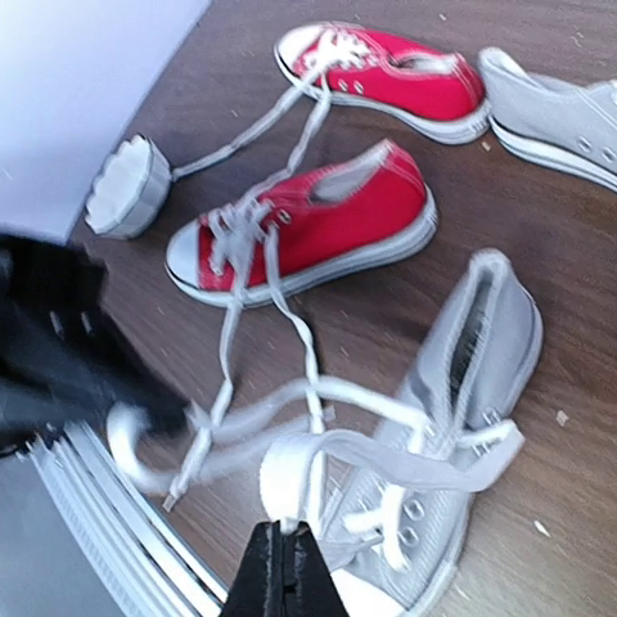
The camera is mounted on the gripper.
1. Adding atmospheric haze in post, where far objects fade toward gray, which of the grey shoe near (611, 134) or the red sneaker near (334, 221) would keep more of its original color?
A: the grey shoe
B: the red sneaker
A
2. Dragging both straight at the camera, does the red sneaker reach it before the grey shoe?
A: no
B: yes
A
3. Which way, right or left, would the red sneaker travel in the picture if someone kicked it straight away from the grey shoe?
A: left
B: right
A
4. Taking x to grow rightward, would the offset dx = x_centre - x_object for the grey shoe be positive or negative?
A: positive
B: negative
B
